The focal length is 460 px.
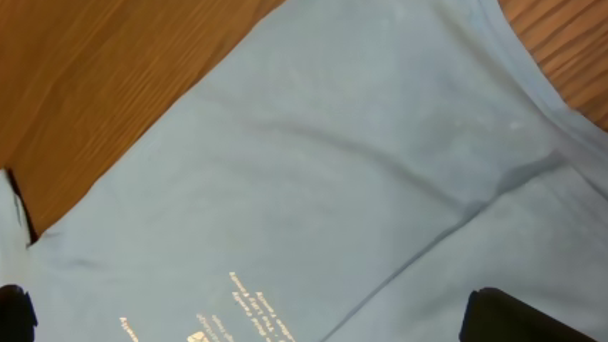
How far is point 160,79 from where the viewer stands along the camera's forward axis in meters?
0.35

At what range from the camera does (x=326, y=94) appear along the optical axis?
1.017ft

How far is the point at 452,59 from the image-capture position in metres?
0.28

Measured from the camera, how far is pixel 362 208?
1.024ft

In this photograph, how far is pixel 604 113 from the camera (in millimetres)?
261

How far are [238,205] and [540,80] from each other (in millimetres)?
208

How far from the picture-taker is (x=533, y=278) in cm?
28.0

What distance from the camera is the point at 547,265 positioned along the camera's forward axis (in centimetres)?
27.6

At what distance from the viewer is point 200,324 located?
0.37 metres

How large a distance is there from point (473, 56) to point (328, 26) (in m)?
0.09

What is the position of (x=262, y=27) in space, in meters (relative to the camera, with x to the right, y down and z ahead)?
(-0.029, -0.100, 0.318)

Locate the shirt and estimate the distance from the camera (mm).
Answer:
(368, 173), 308 mm

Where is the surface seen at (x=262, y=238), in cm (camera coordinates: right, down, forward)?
(-3.1, 4.9, 34.0)

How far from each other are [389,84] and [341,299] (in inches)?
5.81

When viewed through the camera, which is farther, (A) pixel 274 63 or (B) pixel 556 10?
(A) pixel 274 63

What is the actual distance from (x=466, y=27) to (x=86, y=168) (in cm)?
32.2

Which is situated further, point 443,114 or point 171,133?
point 171,133

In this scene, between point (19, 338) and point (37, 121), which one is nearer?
point (19, 338)
